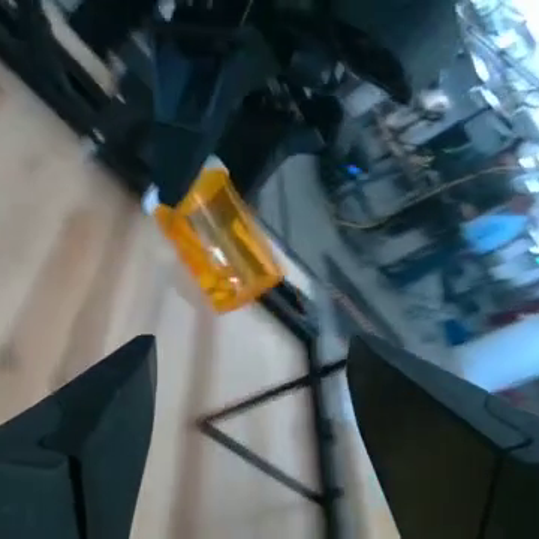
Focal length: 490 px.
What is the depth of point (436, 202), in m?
4.738
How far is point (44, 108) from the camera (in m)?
0.507
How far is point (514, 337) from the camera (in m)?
4.619
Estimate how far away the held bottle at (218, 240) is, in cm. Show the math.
Actual size ≈ 4.1 cm
Opposite edges: (181, 262), (253, 220)
Apparent size = √((253 − 181)² + (262 − 220)²) = 83 px
Depth = focal length × actual size / apparent size = 490 × 4.1 / 83 = 24.2 cm
